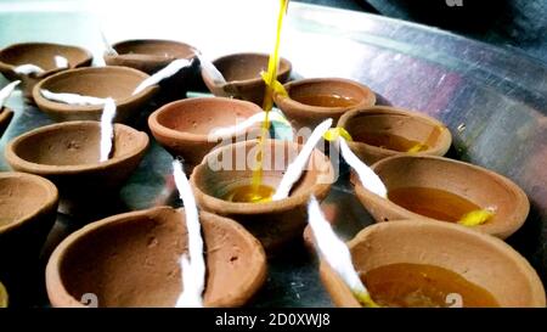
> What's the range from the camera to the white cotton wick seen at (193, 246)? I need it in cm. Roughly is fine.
24 centimeters
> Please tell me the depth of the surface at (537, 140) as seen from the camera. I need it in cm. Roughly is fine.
27 centimeters
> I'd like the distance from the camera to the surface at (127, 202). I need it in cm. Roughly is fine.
31 centimeters
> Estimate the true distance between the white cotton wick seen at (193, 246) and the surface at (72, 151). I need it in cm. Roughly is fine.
10 centimeters
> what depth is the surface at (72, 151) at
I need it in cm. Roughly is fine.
32 centimeters
